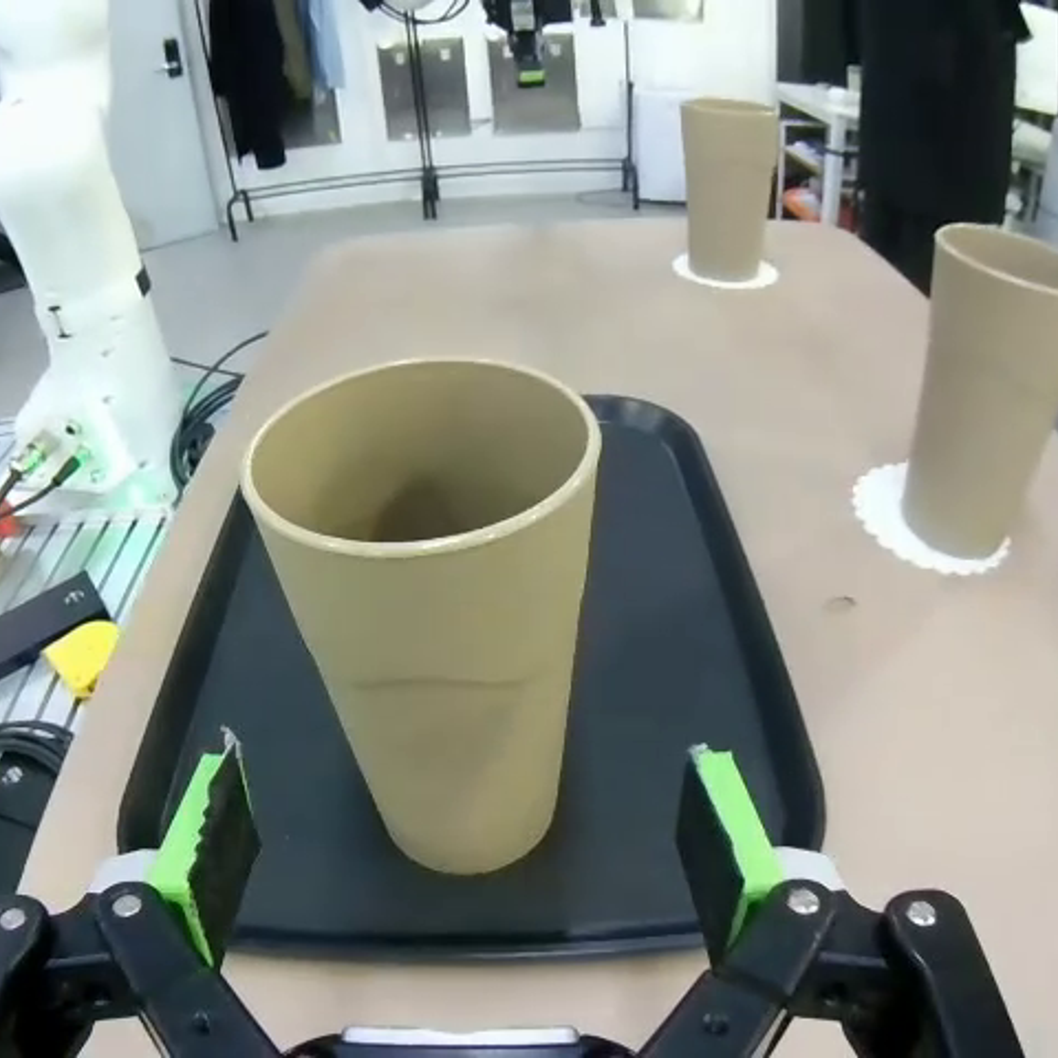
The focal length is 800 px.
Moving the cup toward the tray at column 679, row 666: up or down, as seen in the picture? down
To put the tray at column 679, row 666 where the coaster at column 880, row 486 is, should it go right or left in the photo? right
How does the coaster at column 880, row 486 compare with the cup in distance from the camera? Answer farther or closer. farther
